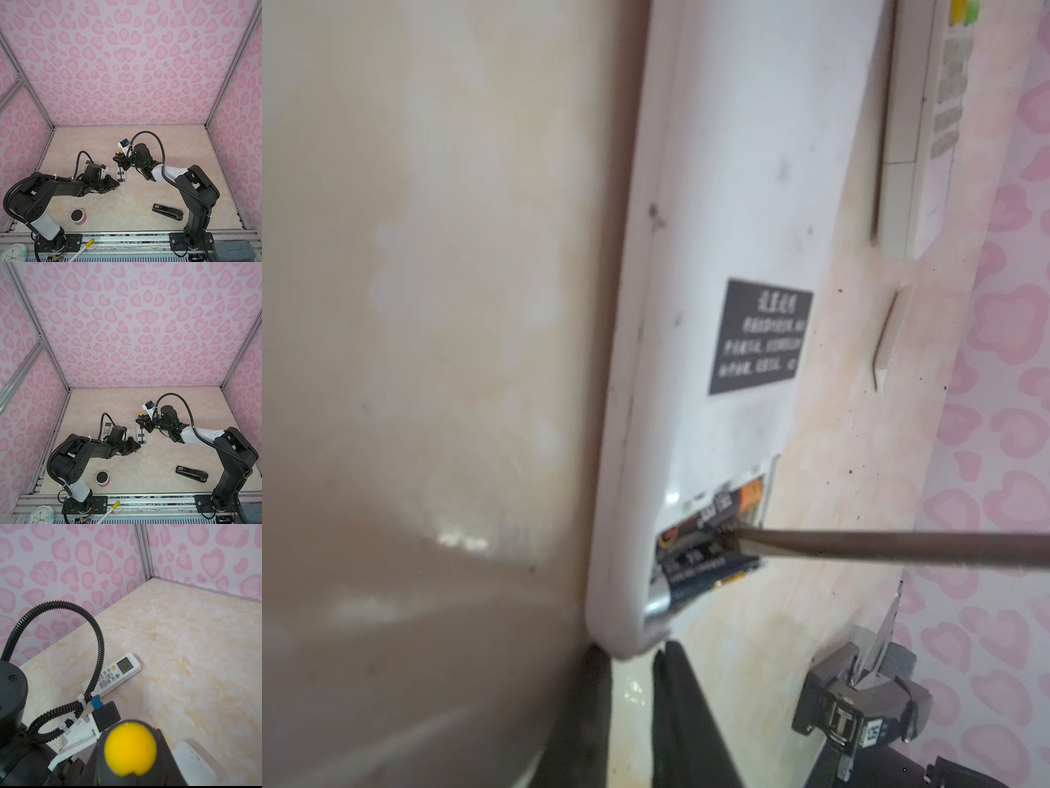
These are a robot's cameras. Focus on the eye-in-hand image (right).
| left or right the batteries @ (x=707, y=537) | right |
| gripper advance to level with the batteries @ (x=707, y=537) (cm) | 1.2 |
